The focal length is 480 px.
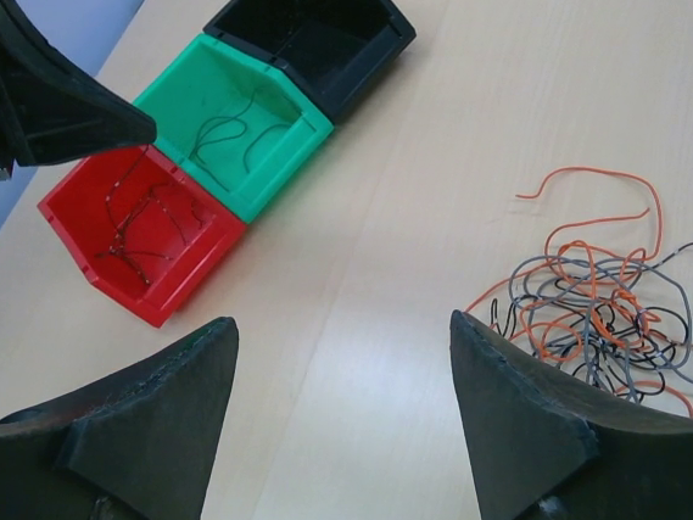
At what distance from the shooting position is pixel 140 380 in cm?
9.4

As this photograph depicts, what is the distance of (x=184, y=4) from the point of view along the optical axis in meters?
0.69

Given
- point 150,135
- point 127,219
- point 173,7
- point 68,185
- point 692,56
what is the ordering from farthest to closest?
point 173,7 > point 127,219 > point 68,185 > point 692,56 > point 150,135

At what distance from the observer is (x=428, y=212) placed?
400 mm

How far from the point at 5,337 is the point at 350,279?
41.0 cm

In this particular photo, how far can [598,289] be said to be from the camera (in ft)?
1.06

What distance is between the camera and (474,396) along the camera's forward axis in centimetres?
11.8

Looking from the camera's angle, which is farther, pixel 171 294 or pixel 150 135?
pixel 171 294

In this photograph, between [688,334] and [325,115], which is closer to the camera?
[688,334]

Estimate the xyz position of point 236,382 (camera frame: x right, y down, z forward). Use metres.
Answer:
(-0.091, 0.102, 0.402)

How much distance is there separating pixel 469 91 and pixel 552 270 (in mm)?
190

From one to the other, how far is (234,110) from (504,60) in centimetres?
29.2

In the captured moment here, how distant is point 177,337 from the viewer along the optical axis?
0.45m

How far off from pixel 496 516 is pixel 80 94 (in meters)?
0.31

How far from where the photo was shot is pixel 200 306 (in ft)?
1.48

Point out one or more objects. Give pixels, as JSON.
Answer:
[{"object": "cables", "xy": [601, 309]}]

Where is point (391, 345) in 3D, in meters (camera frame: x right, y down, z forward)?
(0.034, 0.065, 0.364)

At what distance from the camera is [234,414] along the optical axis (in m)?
0.39
